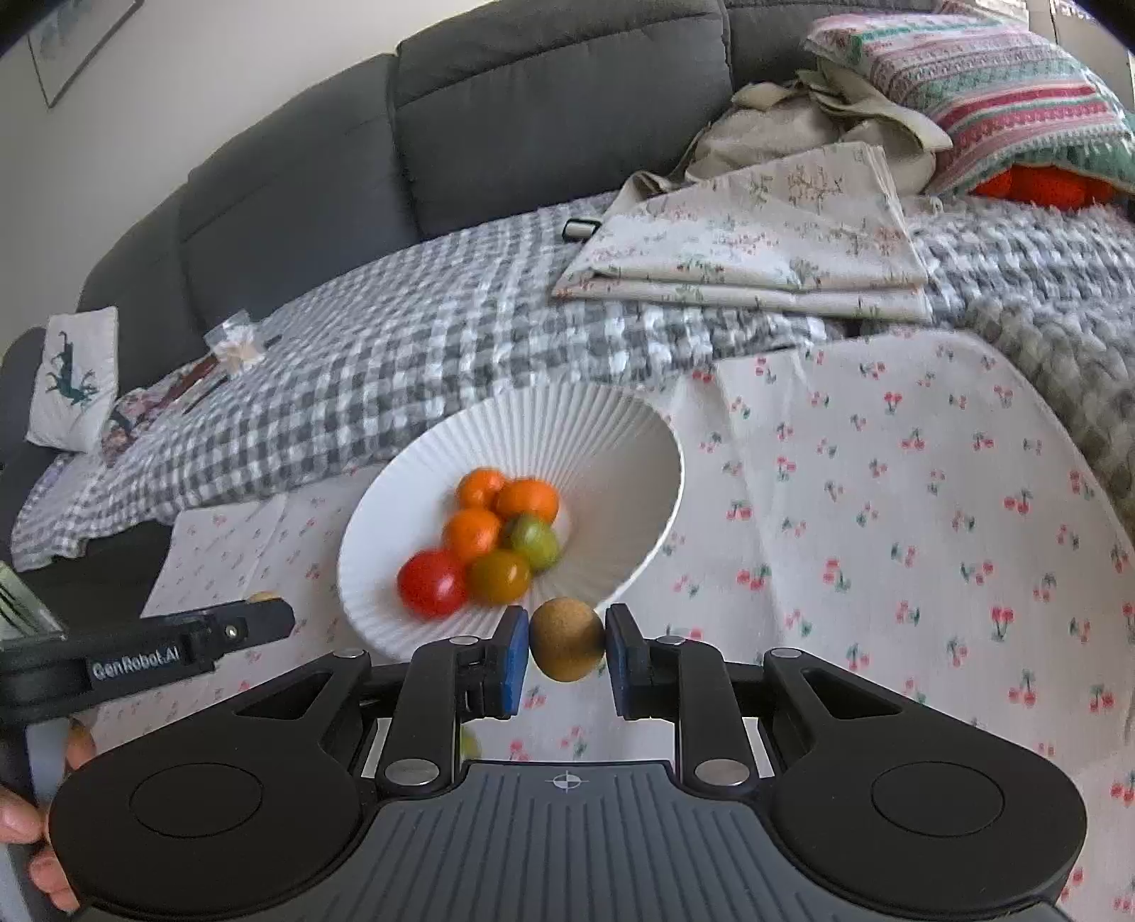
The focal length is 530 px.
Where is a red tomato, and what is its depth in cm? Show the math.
Position in the image: (431, 581)
Opposite edges: (426, 550), (436, 617)
Size in pixels = √((436 − 426)² + (617 − 550)²) = 68 px
Actual size ≈ 3.5 cm
Depth = focal length × actual size ÷ size in pixels = 530 × 3.5 ÷ 68 = 27.3 cm
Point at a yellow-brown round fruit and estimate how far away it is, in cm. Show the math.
Position in the image: (565, 632)
Opposite edges: (567, 598), (567, 682)
Size in pixels = 682 − 598 = 84 px
Actual size ≈ 2.1 cm
Depth = focal length × actual size ÷ size in pixels = 530 × 2.1 ÷ 84 = 13.2 cm
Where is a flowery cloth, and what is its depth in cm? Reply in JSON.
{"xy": [888, 507], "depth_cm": 24.4}
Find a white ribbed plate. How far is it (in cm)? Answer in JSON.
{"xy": [596, 443], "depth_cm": 32.8}
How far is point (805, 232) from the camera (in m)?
0.39
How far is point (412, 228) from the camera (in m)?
0.82
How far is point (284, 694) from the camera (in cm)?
7.3
